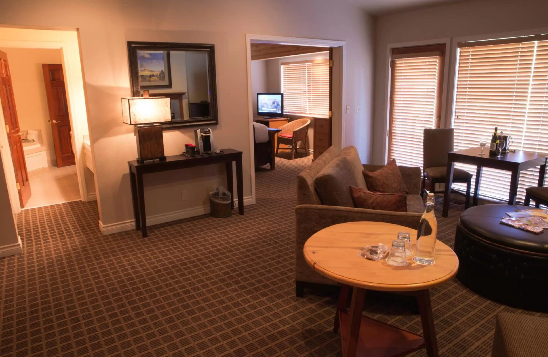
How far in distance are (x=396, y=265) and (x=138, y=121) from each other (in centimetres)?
294

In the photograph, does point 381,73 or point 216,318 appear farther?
point 381,73

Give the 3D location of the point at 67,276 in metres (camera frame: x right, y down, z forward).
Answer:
(-1.75, 0.83, 3.18)

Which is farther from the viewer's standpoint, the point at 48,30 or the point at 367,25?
the point at 367,25

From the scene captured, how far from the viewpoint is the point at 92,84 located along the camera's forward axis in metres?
3.72

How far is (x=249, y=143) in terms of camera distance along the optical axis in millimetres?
4840

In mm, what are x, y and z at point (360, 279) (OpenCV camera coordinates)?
(388, 453, 1678)

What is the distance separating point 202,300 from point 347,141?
12.8ft

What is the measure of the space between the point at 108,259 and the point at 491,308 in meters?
3.17

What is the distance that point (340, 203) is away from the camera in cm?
264

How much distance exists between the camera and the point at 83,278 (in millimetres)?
3143

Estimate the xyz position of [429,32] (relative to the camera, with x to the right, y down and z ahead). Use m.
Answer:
(2.15, -2.02, 5.19)

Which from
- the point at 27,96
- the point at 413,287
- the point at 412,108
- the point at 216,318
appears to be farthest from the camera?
the point at 27,96

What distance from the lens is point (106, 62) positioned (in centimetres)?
376

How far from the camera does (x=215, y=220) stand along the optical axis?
442 centimetres

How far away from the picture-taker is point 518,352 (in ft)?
4.85

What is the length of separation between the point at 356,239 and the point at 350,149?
6.07ft

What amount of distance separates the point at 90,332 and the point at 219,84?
3.00m

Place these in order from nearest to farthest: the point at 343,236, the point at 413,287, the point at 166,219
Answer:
1. the point at 413,287
2. the point at 343,236
3. the point at 166,219

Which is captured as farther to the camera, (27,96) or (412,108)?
(27,96)

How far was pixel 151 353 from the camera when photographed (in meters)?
2.23

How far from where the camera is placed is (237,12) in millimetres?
4426

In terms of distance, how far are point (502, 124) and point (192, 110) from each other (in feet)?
12.3
